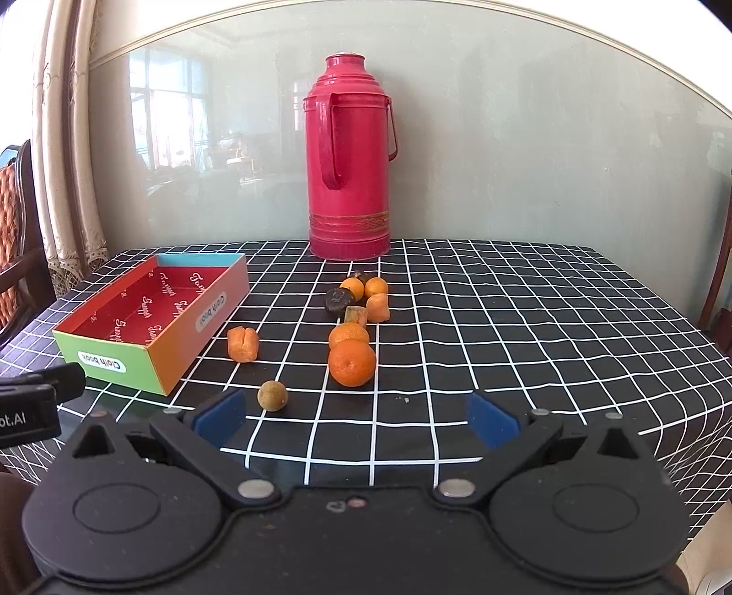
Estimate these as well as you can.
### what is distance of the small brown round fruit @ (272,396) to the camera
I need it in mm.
253

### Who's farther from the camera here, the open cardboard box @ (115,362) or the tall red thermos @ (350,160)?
tall red thermos

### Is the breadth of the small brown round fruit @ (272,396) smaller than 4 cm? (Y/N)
Y

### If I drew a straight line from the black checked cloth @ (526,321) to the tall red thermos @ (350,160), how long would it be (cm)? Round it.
34

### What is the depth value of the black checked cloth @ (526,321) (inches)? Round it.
15

